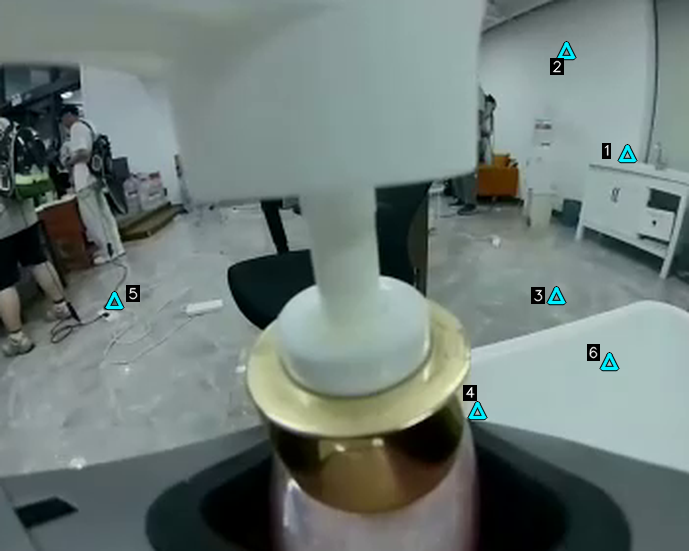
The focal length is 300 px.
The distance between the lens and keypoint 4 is 1.2 ft.
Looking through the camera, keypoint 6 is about 1.2 ft away.
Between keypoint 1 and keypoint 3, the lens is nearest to keypoint 3.
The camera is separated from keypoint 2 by 8.5 ft.
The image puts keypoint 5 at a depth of 6.7 ft.
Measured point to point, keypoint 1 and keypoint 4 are 12.0 ft apart.
